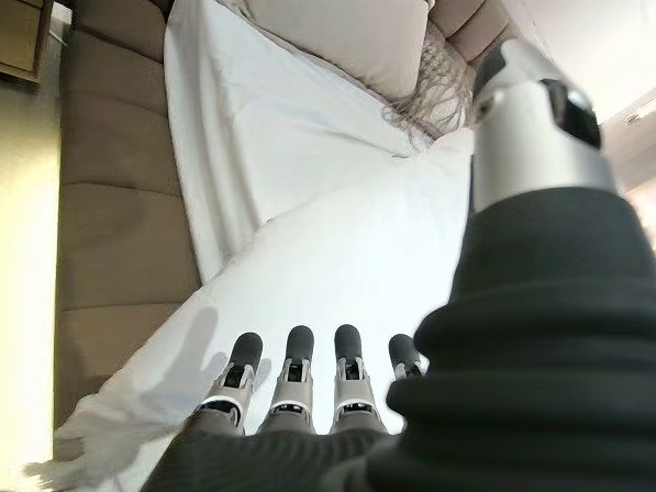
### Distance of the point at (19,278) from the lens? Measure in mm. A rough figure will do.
522 millimeters

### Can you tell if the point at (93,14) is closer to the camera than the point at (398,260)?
no

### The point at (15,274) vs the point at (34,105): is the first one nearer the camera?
yes

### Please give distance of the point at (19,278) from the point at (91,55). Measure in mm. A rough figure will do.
420 millimeters

